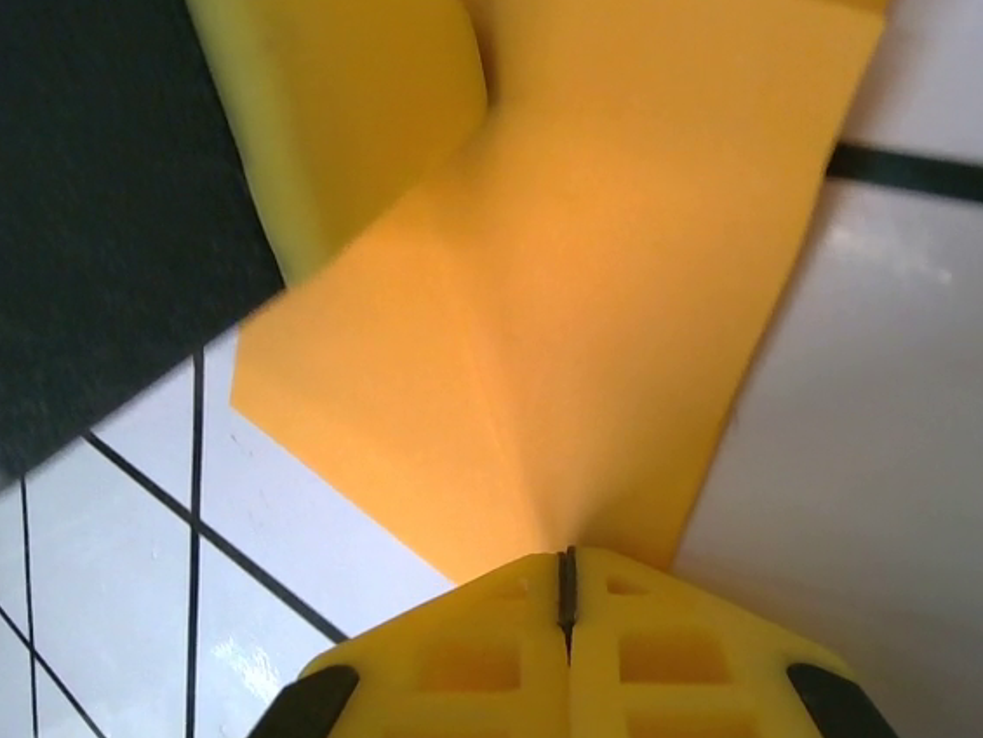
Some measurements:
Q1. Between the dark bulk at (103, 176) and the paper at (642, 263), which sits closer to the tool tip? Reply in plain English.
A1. The paper is the nearer one.

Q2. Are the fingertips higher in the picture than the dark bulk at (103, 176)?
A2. No.

